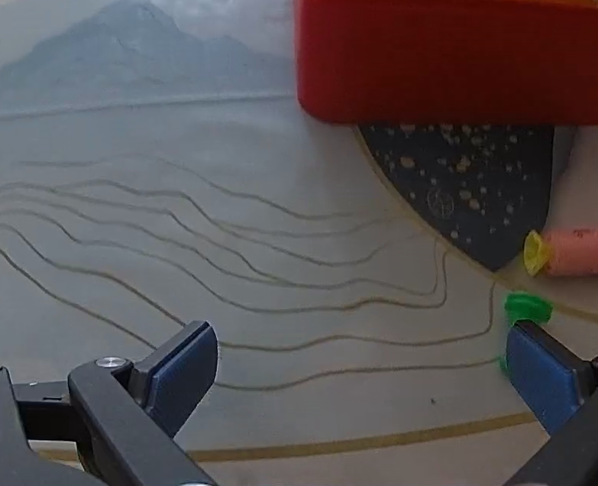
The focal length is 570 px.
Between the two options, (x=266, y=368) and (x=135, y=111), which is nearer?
(x=266, y=368)

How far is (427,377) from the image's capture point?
0.171 m

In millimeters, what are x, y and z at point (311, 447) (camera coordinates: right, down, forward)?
(3, 60, 160)

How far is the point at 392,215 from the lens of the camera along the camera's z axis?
0.668ft

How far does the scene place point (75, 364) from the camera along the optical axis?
0.565 feet

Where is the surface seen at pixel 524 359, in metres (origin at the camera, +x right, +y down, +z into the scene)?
(0.053, 0.029, 0.128)

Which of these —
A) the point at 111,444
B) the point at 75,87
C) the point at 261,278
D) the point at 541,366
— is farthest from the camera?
the point at 75,87

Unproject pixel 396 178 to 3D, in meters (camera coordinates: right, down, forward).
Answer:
(0.037, -0.024, 0.213)

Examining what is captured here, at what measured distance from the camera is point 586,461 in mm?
65

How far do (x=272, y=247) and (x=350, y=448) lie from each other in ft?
0.239

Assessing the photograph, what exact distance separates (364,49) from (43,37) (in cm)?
17.1

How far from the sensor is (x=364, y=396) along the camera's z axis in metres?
0.168

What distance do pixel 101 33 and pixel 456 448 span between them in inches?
9.47

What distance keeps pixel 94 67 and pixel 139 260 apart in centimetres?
10.9

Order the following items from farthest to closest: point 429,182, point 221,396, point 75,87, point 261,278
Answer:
point 75,87 > point 429,182 > point 261,278 > point 221,396

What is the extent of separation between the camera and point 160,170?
0.214 meters

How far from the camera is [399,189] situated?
0.210 metres

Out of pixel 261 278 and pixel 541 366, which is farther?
pixel 261 278

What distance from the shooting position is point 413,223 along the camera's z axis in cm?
20.2

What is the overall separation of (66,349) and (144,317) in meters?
0.029

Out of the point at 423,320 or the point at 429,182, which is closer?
the point at 423,320

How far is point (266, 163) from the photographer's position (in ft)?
0.709

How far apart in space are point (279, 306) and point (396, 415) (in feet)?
0.166
